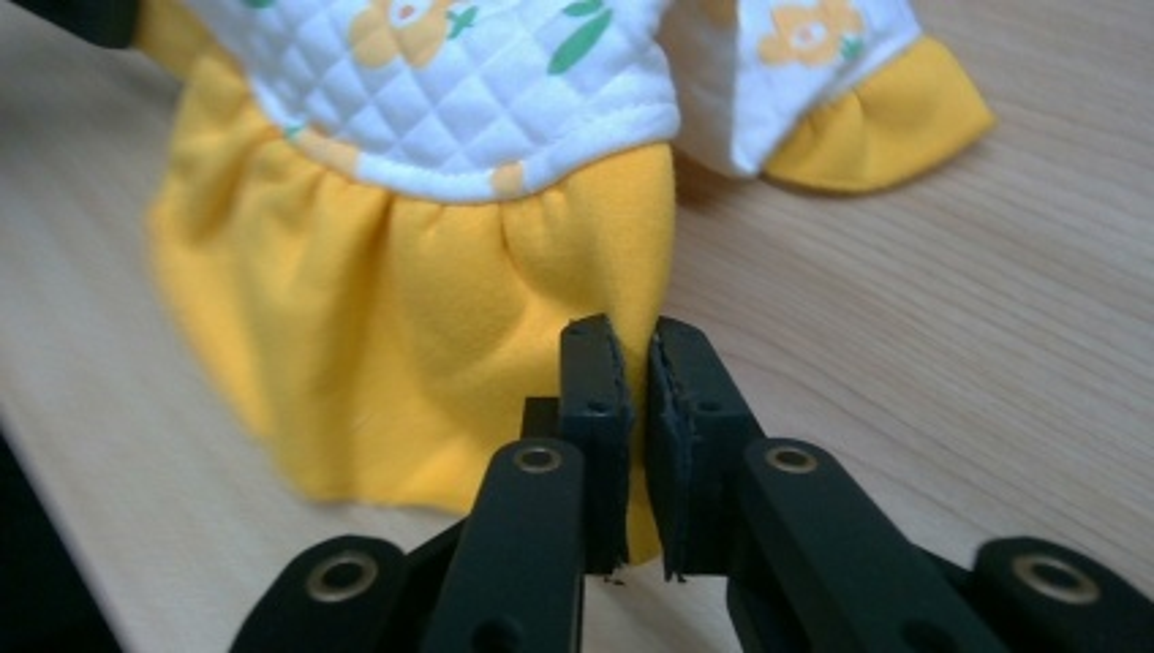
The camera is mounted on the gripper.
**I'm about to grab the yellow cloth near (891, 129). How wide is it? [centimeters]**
2.8 centimeters or so.

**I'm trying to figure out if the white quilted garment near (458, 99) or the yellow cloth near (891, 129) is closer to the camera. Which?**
The white quilted garment is nearer.

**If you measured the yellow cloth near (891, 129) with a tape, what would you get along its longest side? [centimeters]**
I'd say 5.4 centimeters.

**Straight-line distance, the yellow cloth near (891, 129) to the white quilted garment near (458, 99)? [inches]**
~4.6 inches

